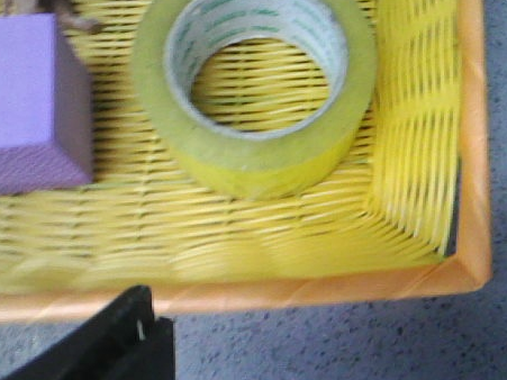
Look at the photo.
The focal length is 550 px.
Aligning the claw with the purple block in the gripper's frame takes 129 millimeters left and 23 millimeters up.
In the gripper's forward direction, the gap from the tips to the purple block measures 133 millimeters.
